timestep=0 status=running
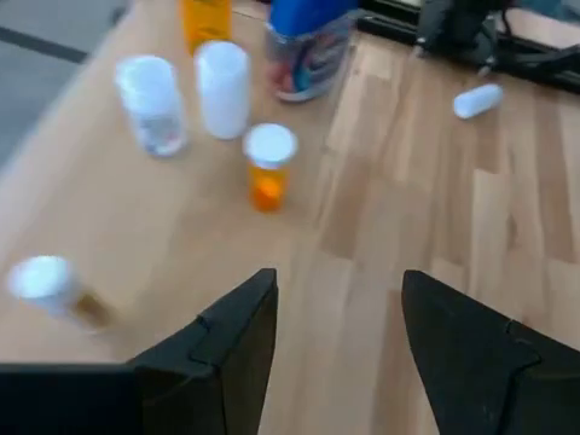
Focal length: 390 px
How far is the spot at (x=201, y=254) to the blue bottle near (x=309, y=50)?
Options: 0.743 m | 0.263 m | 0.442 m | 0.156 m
0.156 m
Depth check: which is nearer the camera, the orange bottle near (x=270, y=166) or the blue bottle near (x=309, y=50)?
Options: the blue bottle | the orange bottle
the orange bottle
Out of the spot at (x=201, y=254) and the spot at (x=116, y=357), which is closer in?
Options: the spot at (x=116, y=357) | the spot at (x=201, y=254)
the spot at (x=116, y=357)
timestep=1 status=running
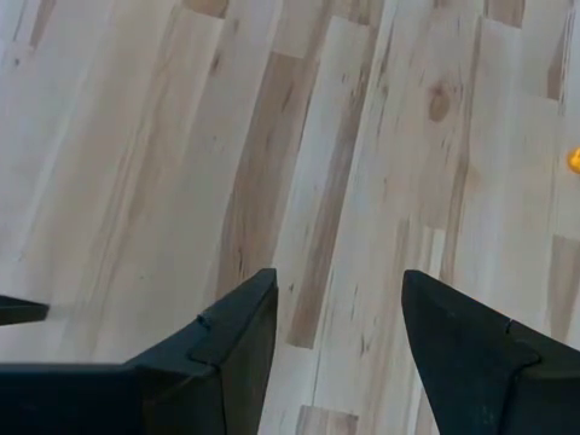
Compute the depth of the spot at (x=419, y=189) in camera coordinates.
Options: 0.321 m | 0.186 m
0.321 m
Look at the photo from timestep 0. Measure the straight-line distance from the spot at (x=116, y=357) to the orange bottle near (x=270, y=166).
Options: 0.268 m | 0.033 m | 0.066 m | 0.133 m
0.133 m
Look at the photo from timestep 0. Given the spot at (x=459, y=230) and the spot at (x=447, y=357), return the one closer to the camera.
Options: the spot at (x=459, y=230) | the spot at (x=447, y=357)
the spot at (x=447, y=357)
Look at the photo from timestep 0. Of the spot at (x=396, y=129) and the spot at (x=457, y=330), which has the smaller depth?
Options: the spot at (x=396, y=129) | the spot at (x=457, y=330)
the spot at (x=457, y=330)
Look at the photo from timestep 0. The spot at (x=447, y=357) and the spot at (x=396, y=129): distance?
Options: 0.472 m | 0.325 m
0.472 m
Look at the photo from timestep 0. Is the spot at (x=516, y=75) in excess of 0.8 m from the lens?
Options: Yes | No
No
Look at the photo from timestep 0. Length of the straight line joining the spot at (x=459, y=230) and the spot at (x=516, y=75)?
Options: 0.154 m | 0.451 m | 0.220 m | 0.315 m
0.315 m
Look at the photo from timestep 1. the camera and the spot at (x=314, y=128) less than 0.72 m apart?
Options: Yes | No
Yes
